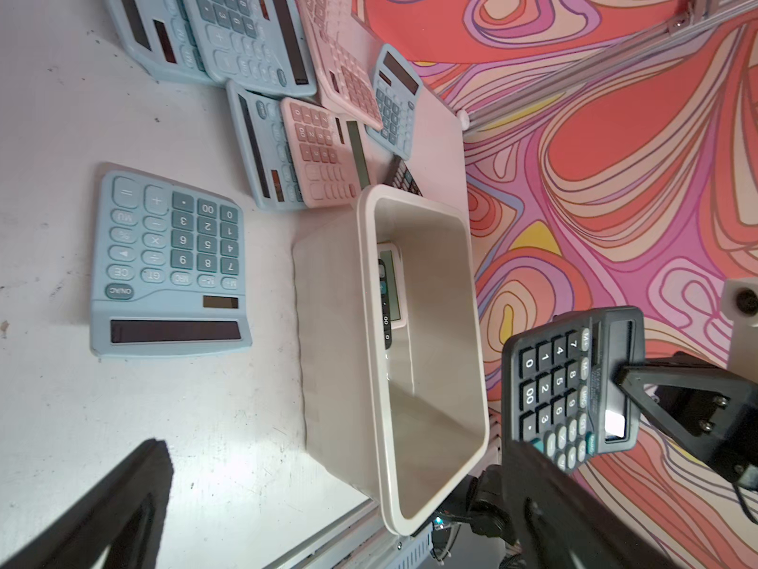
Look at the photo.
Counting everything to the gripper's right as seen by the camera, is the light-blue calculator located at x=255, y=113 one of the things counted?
no
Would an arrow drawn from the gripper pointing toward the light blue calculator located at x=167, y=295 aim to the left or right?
left
